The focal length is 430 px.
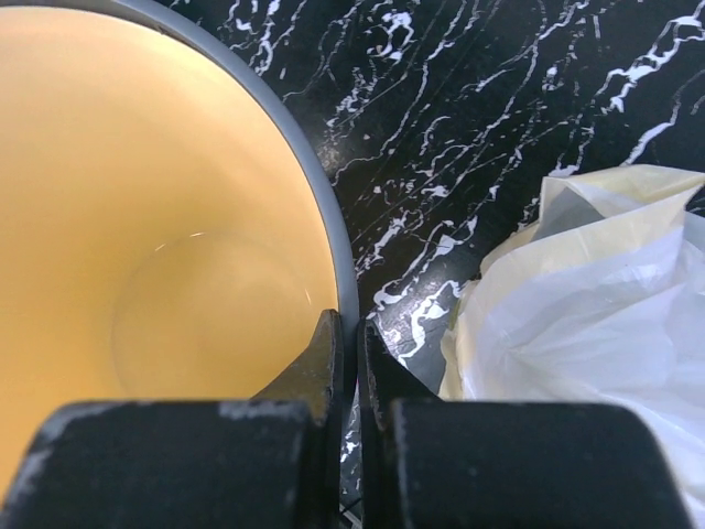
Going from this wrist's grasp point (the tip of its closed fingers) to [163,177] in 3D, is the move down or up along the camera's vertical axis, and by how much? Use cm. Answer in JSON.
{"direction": "up", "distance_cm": 6.1}

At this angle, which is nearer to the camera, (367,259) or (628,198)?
(628,198)

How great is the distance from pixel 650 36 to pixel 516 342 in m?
0.259

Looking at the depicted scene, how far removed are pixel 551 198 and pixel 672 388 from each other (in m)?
0.157

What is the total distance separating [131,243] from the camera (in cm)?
21.4

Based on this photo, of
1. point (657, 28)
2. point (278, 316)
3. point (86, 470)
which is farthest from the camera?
point (657, 28)

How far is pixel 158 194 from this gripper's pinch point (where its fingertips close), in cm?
12.0

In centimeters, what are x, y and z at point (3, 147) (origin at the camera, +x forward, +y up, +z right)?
(17.6, 5.0, -14.6)

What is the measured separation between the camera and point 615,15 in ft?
1.102

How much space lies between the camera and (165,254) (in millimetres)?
215

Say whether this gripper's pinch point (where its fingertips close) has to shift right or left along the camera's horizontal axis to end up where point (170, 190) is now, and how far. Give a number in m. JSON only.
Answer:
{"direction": "left", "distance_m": 0.086}

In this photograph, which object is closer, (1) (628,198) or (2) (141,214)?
(2) (141,214)

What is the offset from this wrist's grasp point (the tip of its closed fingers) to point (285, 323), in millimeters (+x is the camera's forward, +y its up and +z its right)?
(48, -5, -31)

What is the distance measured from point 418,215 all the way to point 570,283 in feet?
0.462

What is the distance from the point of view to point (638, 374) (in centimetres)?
29.8

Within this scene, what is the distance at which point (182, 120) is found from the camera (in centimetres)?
17.9

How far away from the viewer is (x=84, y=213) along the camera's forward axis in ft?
0.663

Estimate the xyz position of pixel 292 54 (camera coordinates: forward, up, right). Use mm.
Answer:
(402, 201, -60)

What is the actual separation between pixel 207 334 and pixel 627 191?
0.282m

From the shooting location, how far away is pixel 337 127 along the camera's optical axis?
0.401 m

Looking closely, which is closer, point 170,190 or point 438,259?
point 170,190

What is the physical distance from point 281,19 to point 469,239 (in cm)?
27.0

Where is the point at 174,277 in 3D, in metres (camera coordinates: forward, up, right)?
(0.213, -0.004, -0.090)

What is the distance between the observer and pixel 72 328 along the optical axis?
213mm

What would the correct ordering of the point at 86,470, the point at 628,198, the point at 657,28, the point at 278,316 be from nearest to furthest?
the point at 86,470 → the point at 278,316 → the point at 628,198 → the point at 657,28

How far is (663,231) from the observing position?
0.276 metres

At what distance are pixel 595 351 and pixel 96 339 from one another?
0.315 m
